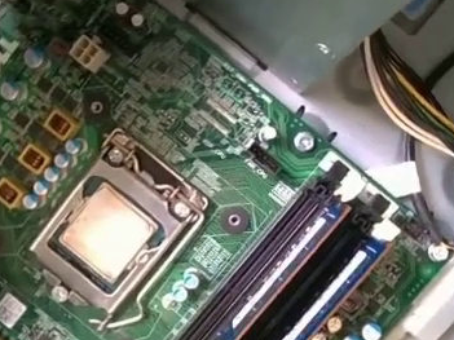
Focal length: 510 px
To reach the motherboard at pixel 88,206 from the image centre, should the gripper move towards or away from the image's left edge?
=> towards
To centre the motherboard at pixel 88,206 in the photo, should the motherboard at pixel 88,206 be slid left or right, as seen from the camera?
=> right
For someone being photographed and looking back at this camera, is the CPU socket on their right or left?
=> right
